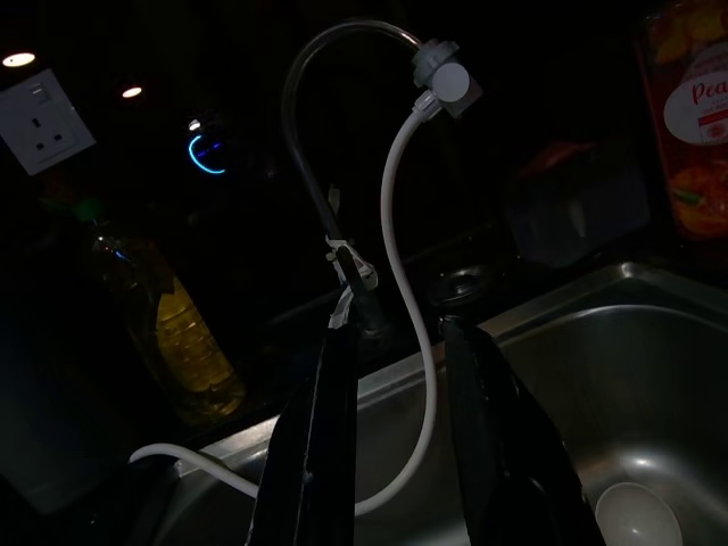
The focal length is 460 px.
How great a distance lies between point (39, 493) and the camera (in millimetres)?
431

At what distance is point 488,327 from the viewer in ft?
1.473

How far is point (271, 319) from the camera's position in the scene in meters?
0.546

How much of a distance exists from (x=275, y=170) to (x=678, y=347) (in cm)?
41.4

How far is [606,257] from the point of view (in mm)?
454

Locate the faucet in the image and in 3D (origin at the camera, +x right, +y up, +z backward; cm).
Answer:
[290, 115], at (-6.6, 13.8, -42.4)

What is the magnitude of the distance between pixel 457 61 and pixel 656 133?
17.9cm

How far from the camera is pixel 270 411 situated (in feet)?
1.509

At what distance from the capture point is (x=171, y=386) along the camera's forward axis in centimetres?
48.9

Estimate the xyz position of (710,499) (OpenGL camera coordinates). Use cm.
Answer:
(29.6, -19.9, -39.0)

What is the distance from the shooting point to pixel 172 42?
45.7 cm

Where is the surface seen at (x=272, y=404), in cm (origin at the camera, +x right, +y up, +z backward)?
(-9.0, -14.0, -46.5)

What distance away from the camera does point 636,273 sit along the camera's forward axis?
431 millimetres

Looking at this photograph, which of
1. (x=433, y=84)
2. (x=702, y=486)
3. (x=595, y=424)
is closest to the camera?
(x=433, y=84)

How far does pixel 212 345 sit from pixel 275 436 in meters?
0.428

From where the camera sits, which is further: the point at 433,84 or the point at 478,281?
the point at 478,281

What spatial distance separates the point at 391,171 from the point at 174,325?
0.274 m
